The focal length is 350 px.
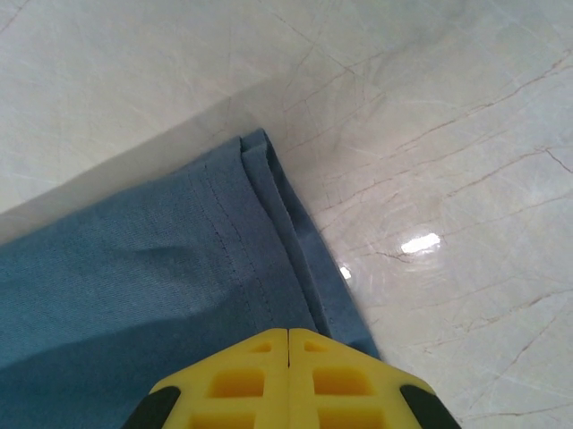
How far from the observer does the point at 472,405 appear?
17.6 cm

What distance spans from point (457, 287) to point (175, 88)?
0.459 ft

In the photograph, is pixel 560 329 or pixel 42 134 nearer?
pixel 42 134

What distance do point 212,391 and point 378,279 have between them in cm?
10.0

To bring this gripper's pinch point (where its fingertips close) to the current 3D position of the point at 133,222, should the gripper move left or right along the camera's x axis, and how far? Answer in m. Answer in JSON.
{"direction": "left", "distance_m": 0.058}

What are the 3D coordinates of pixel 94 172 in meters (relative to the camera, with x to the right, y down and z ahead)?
(-0.073, -0.017, 0.135)

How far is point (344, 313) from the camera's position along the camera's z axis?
15.5cm

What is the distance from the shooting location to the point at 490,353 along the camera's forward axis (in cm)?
16.4

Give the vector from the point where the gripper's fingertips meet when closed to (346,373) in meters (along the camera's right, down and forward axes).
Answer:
(0.011, -0.003, -0.023)

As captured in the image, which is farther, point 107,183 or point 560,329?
point 560,329

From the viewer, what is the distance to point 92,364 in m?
0.164

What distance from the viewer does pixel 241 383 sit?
0.071 meters

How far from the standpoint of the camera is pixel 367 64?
12.1 cm

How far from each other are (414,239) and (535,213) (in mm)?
49

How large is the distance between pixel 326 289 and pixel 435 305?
5.0cm

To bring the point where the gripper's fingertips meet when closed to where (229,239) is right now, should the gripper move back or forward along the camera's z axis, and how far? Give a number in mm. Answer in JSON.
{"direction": "forward", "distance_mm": 45}

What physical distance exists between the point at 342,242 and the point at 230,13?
93 mm

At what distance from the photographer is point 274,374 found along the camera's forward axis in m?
0.067

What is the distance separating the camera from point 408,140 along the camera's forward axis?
5.11 inches

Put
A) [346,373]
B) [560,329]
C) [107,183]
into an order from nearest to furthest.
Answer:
[346,373]
[107,183]
[560,329]

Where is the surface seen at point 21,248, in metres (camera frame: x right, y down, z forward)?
(-0.105, 0.013, 0.140)

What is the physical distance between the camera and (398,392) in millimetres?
60

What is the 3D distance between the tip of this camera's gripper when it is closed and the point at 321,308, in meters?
0.058

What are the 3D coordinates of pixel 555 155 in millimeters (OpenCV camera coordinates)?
(103, -23, 131)

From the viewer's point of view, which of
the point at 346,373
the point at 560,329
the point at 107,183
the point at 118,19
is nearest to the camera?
the point at 346,373

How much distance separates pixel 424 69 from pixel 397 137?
2.4cm

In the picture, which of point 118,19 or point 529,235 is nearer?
point 118,19
